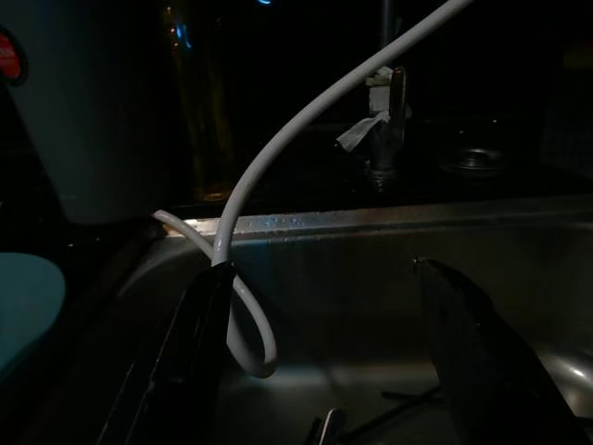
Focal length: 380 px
i need the depth for the surface at (372, 251)
39.0 cm

What is the distance between the camera and the surface at (309, 265)?
39.7 cm

How far from the camera would you say the surface at (339, 381) is?
44.6 cm

